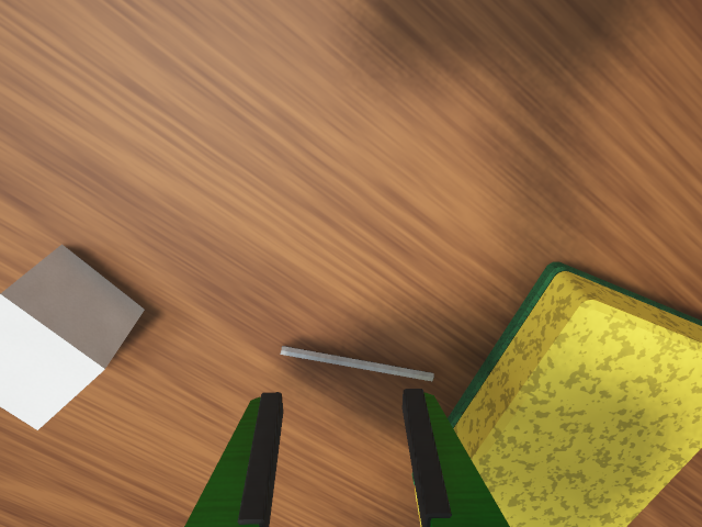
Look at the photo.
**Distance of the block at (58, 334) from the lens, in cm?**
13.3 cm

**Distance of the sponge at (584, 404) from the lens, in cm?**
15.3 cm

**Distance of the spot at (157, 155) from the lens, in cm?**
14.5 cm

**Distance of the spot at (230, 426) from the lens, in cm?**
18.9 cm

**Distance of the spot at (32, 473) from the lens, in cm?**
19.6 cm

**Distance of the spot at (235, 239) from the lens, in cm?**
15.7 cm

